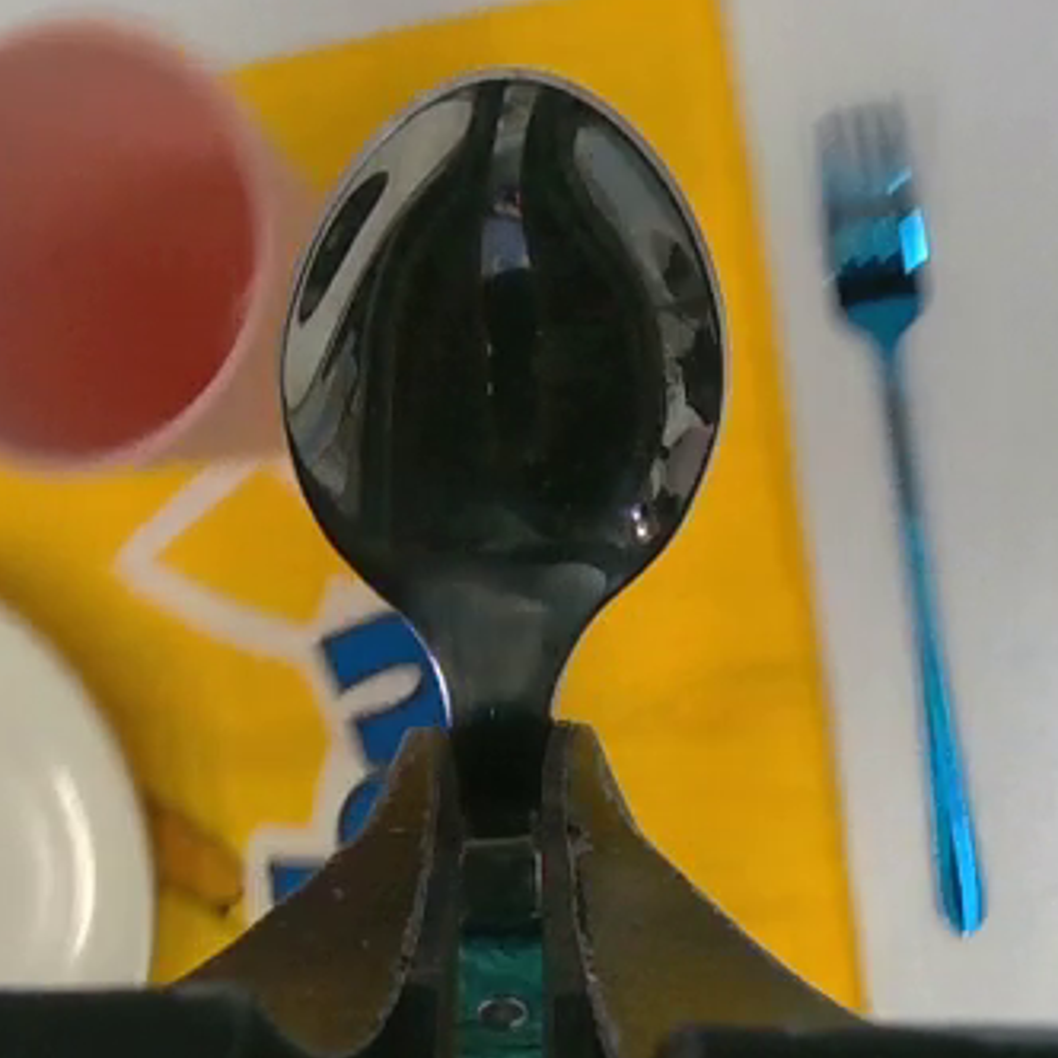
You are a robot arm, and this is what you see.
[request] Do you know how wide the spoon at (501, 352) is? Give it in inches. Format: JSON
[reply] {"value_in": 1.8}
[request] How far is it from the cup at (90, 221) over to the spoon at (501, 352)? Give it in inches. Format: JSON
[reply] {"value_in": 8.1}
[request] Depth to the blue fork, please. Give it in inches. Format: JSON
[reply] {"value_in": 13.0}
[request] Compare the thin blue utensil handle with the spoon at (501, 352): which one is closer to the camera? Format: JSON
[reply] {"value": "spoon"}
